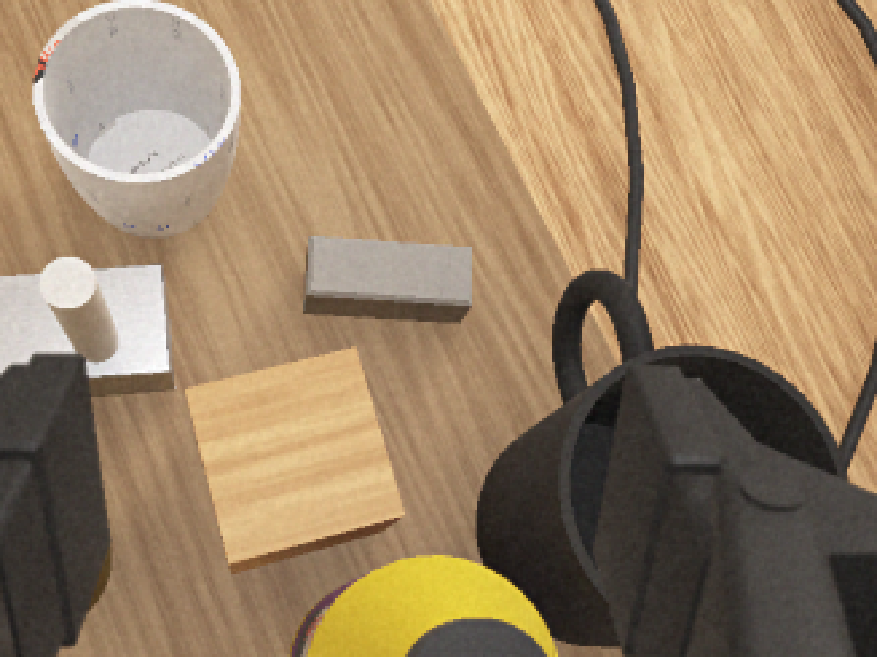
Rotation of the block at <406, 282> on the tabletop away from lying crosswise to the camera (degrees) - 1°
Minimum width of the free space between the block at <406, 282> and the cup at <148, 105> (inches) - 1.4 inches
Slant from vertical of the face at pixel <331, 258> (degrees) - 90°
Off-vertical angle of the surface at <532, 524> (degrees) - 0°
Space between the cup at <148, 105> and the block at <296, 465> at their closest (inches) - 2.5 inches
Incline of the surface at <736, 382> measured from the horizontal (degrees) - 90°
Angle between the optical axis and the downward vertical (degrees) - 20°
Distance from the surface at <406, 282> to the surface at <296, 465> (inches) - 3.4 inches
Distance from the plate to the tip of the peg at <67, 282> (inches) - 2.2 inches
